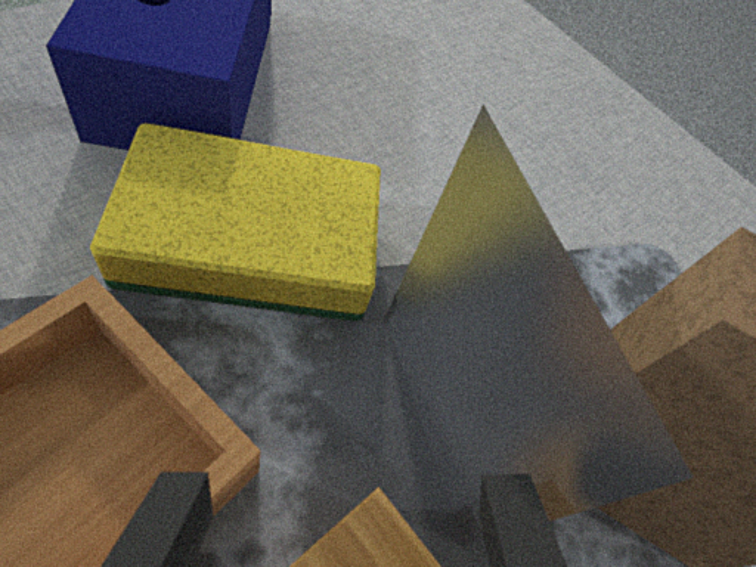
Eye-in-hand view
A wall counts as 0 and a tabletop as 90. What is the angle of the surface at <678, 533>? 0°
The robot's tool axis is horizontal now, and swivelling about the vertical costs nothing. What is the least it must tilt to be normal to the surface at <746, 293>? 90°
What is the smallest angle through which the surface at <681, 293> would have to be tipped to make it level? 90°
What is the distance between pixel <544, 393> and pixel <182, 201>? 155 mm
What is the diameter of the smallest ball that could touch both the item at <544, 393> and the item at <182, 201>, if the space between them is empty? 10 mm
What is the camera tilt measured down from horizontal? 56°
